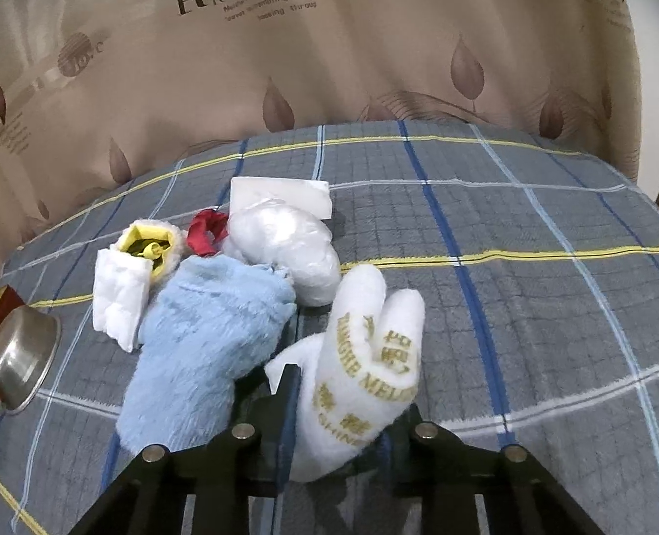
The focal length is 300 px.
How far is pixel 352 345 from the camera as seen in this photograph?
8.3 cm

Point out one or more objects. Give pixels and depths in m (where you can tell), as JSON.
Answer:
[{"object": "blue fluffy cloth", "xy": [209, 337], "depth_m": 0.118}, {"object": "flat white packet", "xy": [283, 195]}, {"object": "red scrap", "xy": [204, 239], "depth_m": 0.185}]

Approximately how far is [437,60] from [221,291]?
39.1cm

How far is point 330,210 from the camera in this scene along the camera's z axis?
20.7cm

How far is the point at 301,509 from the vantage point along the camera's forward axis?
0.311ft

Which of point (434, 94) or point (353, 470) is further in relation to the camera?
point (434, 94)

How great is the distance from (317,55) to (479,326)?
356 mm

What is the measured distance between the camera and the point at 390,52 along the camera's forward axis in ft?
1.023

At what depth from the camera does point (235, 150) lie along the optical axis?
0.373 meters

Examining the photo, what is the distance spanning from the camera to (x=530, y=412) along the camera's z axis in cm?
10.6

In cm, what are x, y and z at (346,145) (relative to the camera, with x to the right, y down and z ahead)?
(1.9, -14.7, 34.1)

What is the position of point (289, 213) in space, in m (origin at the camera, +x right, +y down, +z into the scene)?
(-0.021, -0.029, 0.157)

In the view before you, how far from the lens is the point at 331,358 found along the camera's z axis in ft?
0.278

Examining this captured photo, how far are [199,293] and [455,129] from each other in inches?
14.66

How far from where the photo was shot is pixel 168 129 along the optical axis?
37.2 centimetres

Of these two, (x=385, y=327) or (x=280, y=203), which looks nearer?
(x=385, y=327)

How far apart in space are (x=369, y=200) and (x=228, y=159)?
21.8 centimetres

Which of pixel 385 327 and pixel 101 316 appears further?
pixel 101 316
